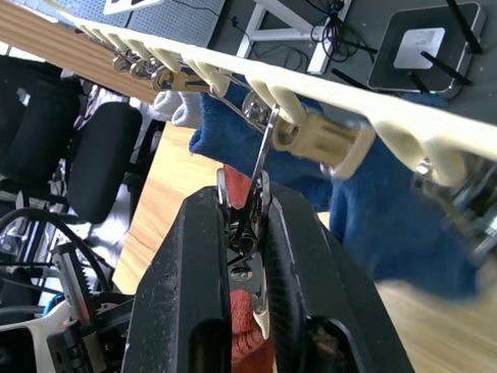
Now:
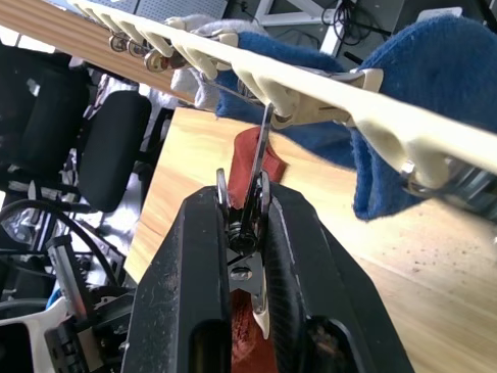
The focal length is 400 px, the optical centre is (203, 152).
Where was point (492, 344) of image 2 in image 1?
[468, 358]
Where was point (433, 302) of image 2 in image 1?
[413, 318]
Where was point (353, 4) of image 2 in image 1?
[341, 22]
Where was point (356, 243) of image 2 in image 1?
hidden
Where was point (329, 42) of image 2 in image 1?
[317, 58]
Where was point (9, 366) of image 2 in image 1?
moved
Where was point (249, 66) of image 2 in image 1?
moved
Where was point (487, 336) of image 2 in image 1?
[464, 350]
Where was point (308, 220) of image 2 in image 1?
on the gripper
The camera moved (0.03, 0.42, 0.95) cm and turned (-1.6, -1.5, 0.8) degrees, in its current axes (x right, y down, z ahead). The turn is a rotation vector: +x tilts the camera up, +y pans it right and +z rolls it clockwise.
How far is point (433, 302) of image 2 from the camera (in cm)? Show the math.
In image 1: (413, 318)
Lens distortion: small
Without the rotation = (413, 318) rotated by (1.6, 1.5, -0.8) degrees = (426, 304)
Disparity in x = 426 - 433 = -7 px, too small to triangulate
Depth ≈ 30.3 cm
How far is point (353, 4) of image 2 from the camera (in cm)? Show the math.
In image 1: (341, 22)
Lens distortion: small
Without the rotation = (341, 22) rotated by (1.6, 1.5, -0.8) degrees = (352, 6)
Disparity in y = 6 - 4 = 2 px, too small to triangulate
Depth ≈ 117.3 cm
